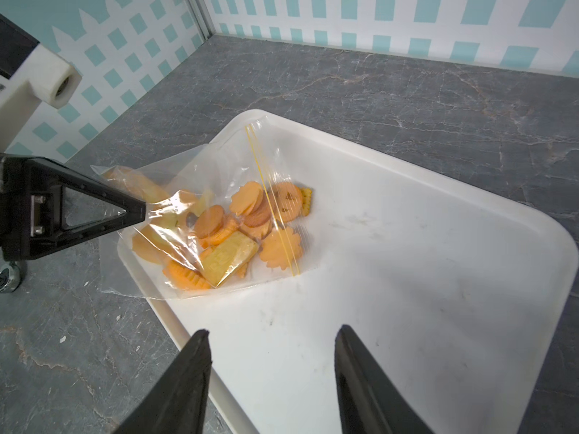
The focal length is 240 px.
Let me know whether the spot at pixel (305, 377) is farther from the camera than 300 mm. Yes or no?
no
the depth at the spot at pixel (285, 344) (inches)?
I'd estimate 8.4 in.
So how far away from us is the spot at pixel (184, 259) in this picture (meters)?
Roughly 0.246 m.
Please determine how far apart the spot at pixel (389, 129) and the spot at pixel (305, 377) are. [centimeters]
27.1 cm
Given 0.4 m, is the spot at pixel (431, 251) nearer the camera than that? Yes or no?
yes
